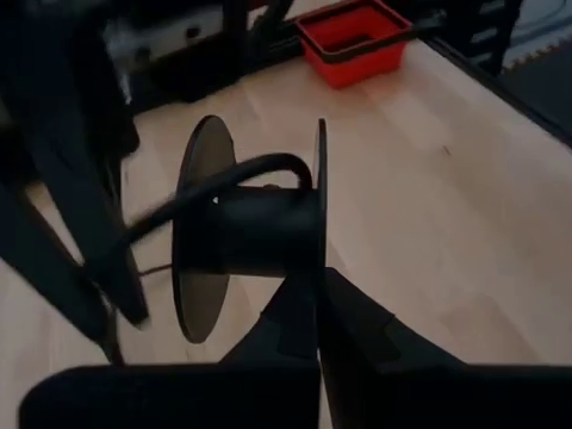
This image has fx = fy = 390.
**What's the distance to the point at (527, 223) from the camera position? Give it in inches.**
roughly 12.7 in

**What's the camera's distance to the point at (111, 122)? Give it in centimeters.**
roughly 13.1 cm

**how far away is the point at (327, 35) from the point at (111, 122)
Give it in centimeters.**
roughly 45.4 cm

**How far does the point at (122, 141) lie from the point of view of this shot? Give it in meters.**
roughly 0.140 m

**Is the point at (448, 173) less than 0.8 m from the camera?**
yes

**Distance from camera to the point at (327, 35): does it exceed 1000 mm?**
no

